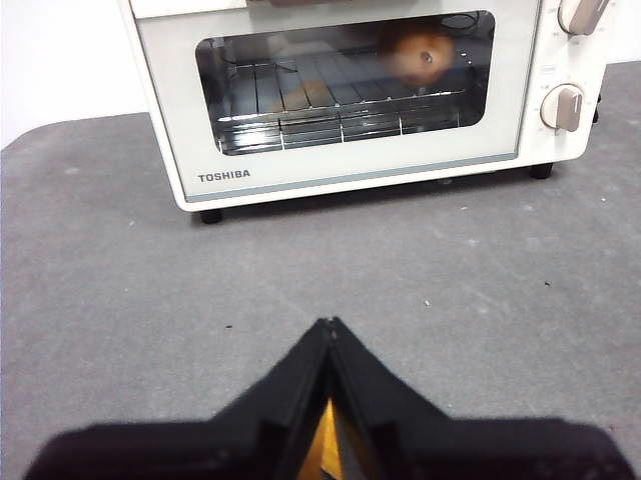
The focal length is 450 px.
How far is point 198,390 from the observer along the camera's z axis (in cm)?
26.6

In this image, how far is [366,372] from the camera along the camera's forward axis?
0.313 ft

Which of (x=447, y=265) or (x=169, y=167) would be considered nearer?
(x=447, y=265)

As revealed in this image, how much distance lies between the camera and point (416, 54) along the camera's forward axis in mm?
347

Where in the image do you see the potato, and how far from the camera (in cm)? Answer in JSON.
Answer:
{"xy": [421, 55], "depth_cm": 34.8}

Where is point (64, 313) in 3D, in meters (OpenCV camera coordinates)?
(-0.192, 0.053, 0.334)

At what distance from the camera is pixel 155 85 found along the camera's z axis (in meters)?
0.328

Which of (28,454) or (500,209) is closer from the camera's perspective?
(28,454)

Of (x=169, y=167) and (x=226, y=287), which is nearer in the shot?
(x=226, y=287)

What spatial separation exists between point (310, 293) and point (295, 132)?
133mm

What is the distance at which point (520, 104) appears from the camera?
0.379 meters

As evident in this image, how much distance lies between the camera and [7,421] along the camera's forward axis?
25.9 cm

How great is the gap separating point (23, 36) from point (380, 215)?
0.619 metres

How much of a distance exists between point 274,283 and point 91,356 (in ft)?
0.423

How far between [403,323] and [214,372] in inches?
4.80

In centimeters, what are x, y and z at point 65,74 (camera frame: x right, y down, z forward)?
(-40.2, -25.5, 69.9)

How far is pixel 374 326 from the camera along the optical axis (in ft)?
0.970

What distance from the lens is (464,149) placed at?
1.302ft
